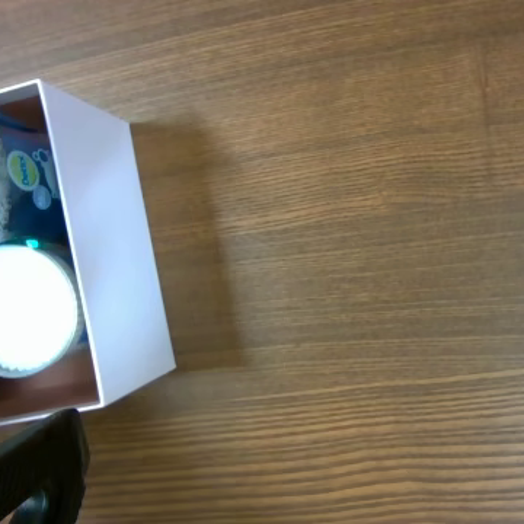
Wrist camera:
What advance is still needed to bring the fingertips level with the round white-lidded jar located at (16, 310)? 0.173 metres ahead.
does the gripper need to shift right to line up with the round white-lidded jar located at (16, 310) No.
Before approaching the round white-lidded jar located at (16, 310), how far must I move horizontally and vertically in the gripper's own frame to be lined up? You'd move 0.188 metres left and 0.075 metres down.
